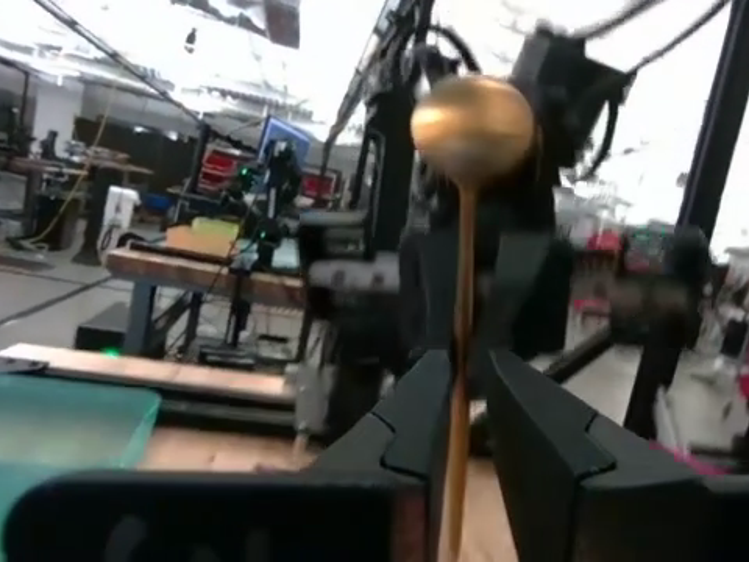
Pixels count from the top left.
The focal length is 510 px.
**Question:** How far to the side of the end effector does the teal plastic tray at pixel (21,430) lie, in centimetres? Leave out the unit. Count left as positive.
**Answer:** +33.3

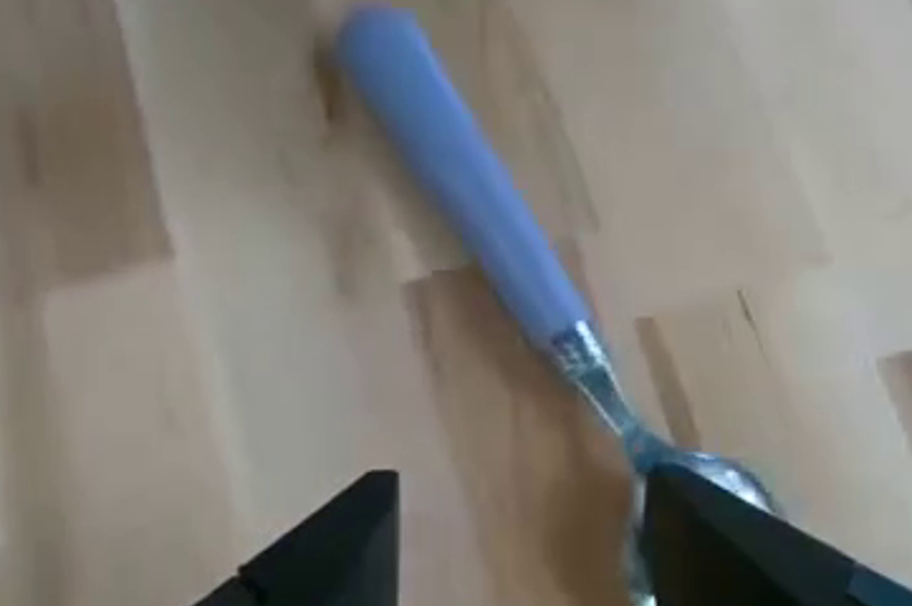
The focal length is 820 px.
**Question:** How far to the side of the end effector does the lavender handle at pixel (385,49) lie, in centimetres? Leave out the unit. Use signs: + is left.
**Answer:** +2.5

